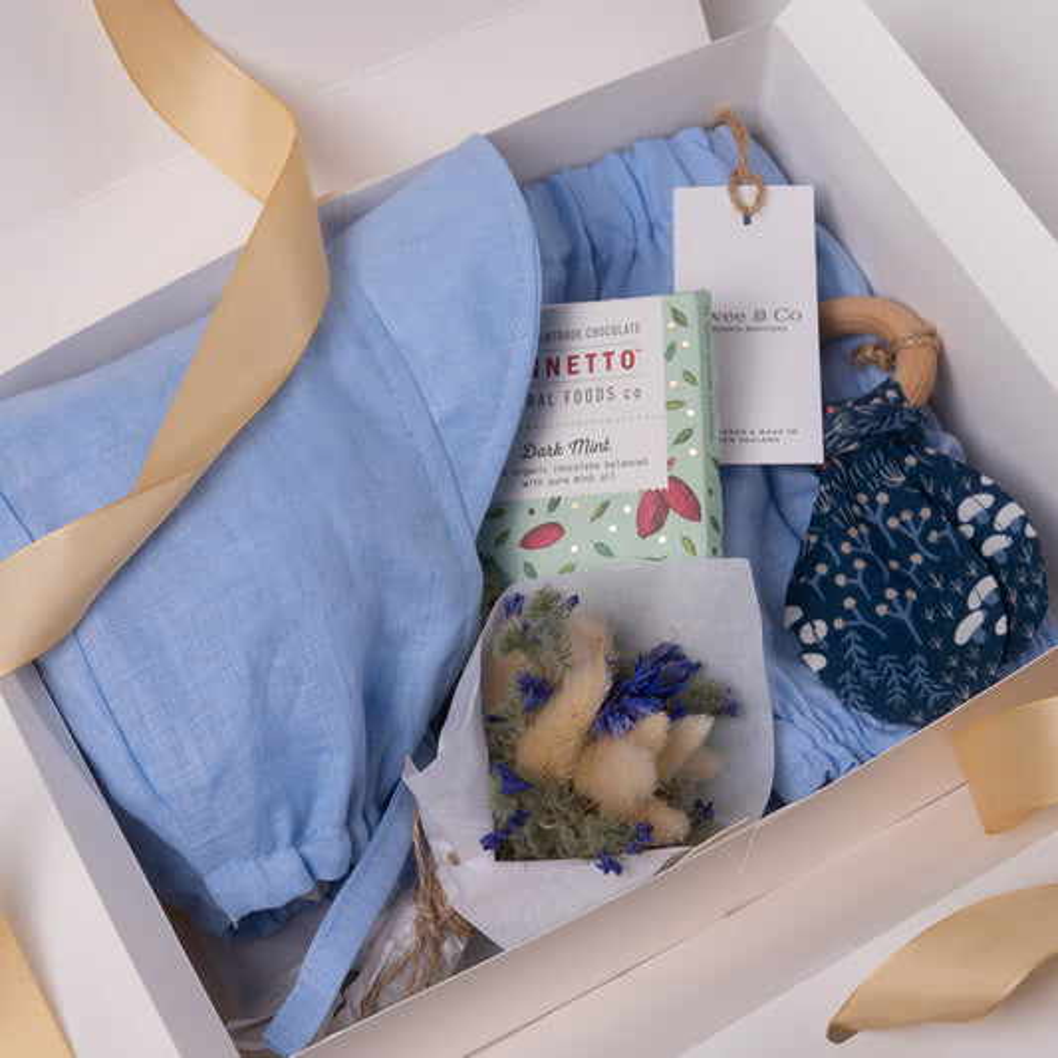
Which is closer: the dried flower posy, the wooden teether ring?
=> the dried flower posy
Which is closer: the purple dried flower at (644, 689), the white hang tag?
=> the purple dried flower
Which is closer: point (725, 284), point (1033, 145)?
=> point (725, 284)
